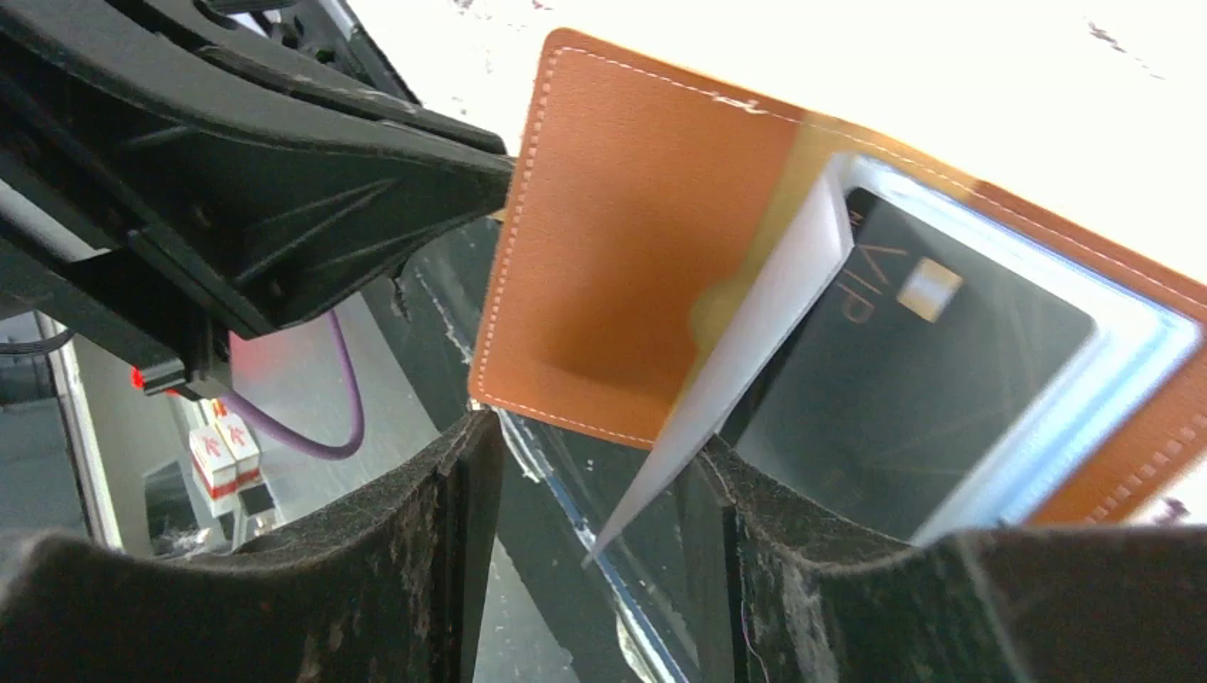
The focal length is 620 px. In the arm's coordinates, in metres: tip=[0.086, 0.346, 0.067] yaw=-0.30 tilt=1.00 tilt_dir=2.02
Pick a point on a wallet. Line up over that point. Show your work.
Wallet: at (668, 164)
Spot straight below the gripper: (670, 397)
Offset right in the picture ≈ 0.011 m
Offset up in the picture ≈ 0.061 m
Picture right, in the arm's axes = (cos(yaw), sin(yaw)) = (cos(-0.30), sin(-0.30)) = (0.955, -0.296)
Picture up, in the arm's axes = (-sin(yaw), cos(yaw)) = (0.296, 0.955)
Move = offset right × picture right + offset up × picture up = 0.011 × (0.955, -0.296) + 0.061 × (0.296, 0.955) = (0.029, 0.055) m
New position = tip + move = (0.086, 0.346) + (0.029, 0.055) = (0.115, 0.401) m
Distance to move = √(0.029² + 0.055²) = 0.062 m
Lined up before moving (within 0.02 m)? 0.062 ≥ 0.02, so no
